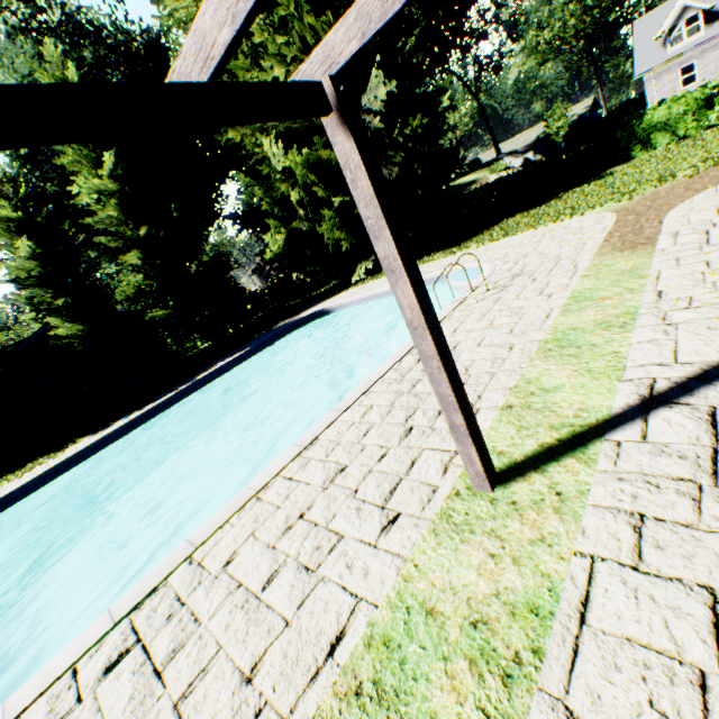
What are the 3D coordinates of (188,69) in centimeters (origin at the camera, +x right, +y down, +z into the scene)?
(-75, -127, 157)

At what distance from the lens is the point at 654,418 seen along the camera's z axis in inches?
112

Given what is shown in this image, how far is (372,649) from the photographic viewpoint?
85.7 inches

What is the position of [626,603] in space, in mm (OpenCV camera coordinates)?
(1373, 1257, 1850)

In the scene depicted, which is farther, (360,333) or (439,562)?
(360,333)

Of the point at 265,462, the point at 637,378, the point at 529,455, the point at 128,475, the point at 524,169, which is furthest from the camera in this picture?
the point at 524,169

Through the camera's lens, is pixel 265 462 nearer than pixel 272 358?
Yes

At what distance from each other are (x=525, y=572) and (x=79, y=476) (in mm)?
13272

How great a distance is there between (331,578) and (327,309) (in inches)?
575

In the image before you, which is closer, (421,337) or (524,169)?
(421,337)

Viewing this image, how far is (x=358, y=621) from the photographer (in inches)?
93.2

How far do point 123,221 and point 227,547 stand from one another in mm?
22122

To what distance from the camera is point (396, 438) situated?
4.17 metres

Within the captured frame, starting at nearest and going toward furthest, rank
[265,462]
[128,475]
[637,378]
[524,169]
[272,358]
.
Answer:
[637,378] → [265,462] → [128,475] → [272,358] → [524,169]

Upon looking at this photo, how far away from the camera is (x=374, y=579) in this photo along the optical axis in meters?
2.61

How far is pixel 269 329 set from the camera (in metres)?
18.1

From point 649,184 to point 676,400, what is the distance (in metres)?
11.2

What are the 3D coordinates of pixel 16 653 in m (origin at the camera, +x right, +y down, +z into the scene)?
(-7.62, 6.52, 7.98)

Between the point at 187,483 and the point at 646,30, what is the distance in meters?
47.7

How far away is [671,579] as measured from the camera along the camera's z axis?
1863mm

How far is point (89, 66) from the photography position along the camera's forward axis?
2403cm

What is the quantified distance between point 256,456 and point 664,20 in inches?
1659

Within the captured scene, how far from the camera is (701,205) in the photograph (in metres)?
7.14
